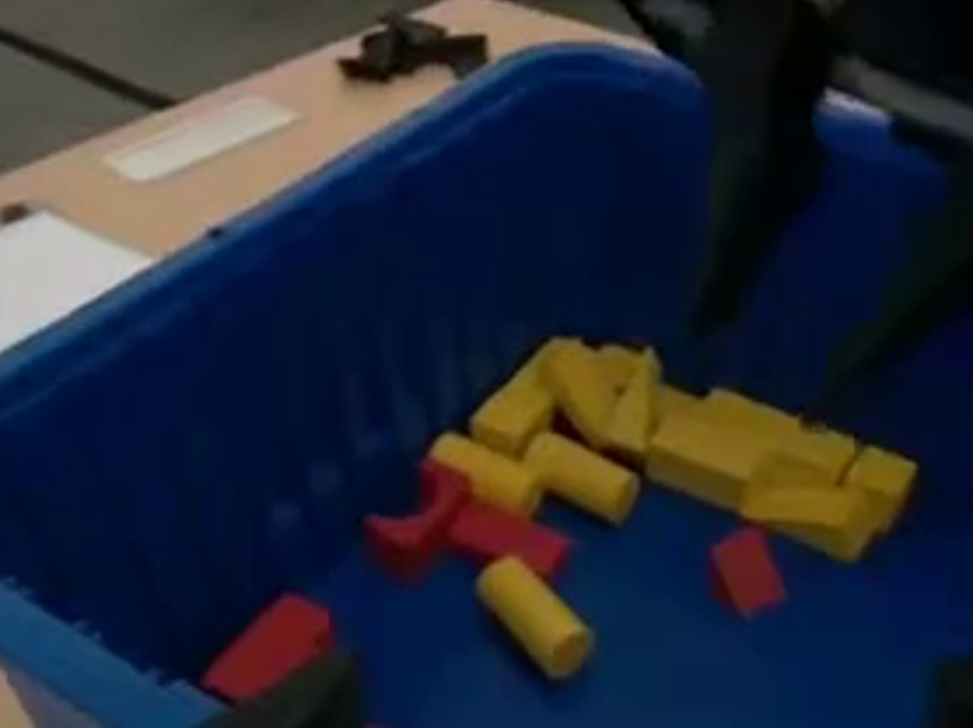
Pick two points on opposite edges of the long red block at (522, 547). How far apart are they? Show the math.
Physical size ~ 6.3 cm
Opposite edges: (457, 522), (565, 563)
Apparent size = sqrt((565 - 457)**2 + (563 - 522)**2) = 116 px
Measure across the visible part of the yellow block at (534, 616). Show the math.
Physical size ~ 6.6 cm
Opposite edges: (487, 569), (581, 663)
Apparent size = sqrt((581 - 487)**2 + (663 - 569)**2) = 133 px
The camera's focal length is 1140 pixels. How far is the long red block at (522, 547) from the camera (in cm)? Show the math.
Distance = focal length * physical size / apparent size = 1140 * 6.3 / 116 = 61.9 cm
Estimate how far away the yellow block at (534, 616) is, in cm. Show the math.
Distance = focal length * physical size / apparent size = 1140 * 6.6 / 133 = 56.6 cm
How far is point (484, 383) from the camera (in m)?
0.644
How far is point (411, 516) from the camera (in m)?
0.622
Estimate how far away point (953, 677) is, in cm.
10.2
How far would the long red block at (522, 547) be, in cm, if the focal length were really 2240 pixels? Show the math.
Distance = focal length * physical size / apparent size = 2240 * 6.3 / 116 = 121.7 cm
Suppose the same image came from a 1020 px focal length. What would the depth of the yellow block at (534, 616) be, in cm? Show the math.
Distance = focal length * physical size / apparent size = 1020 * 6.6 / 133 = 50.6 cm
